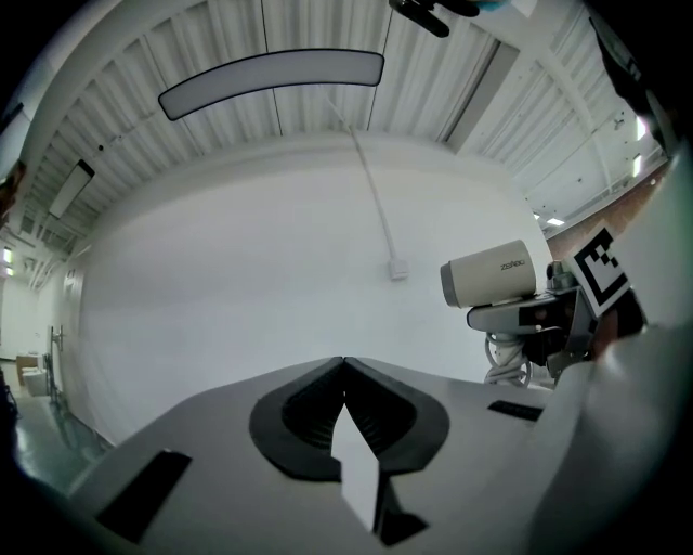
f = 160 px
real distance the spot at (269, 229) to the spot at (368, 333)	67.4 cm.
depth of the spot at (269, 229)	74.7 cm.
farther of the spot at (368, 333) and the spot at (249, 207)	The spot at (249, 207).
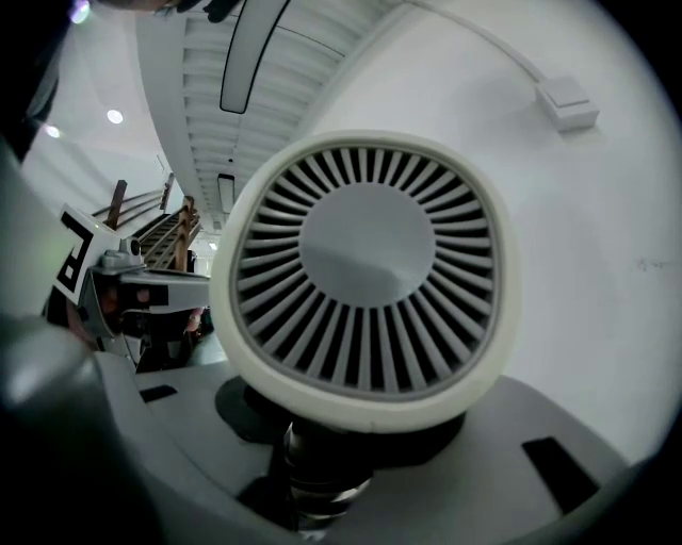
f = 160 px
real distance the spot at (211, 170) to the spot at (218, 221)	202.8 cm.
depth of the spot at (218, 221)	325.1 cm.
farther of the spot at (210, 191) and the spot at (211, 170)	The spot at (210, 191).
